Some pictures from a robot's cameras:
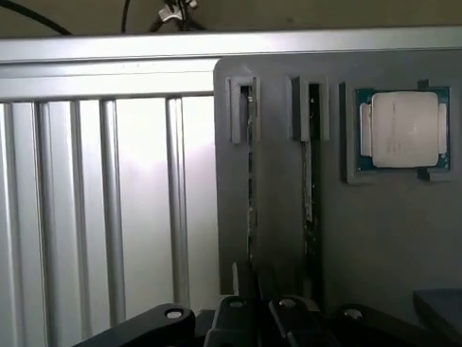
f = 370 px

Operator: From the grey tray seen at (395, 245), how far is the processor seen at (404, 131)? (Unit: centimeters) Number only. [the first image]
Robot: 6.9
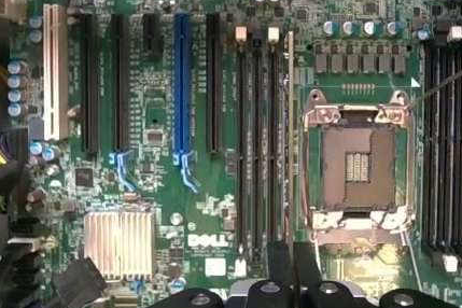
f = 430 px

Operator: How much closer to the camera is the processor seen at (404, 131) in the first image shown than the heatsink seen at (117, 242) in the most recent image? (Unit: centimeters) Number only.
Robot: 7.6
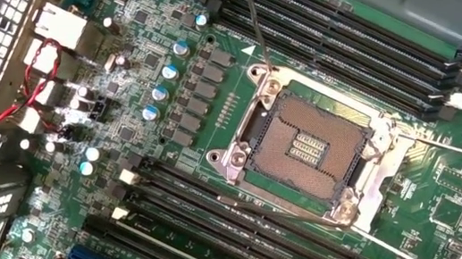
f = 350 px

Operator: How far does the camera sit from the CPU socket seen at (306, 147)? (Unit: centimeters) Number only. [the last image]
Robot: 20.8
